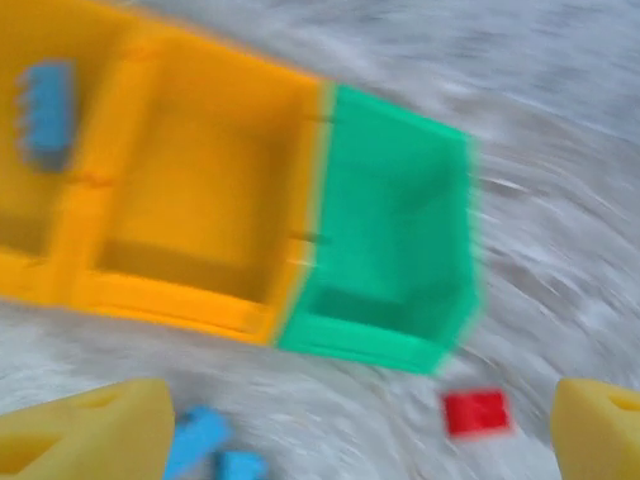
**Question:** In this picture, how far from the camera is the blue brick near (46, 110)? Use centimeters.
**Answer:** 30.6 centimeters

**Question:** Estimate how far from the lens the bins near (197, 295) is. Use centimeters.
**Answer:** 28.9 centimeters

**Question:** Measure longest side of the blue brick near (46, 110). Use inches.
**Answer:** 2.8 inches

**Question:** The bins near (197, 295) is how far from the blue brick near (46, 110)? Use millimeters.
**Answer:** 151 millimeters

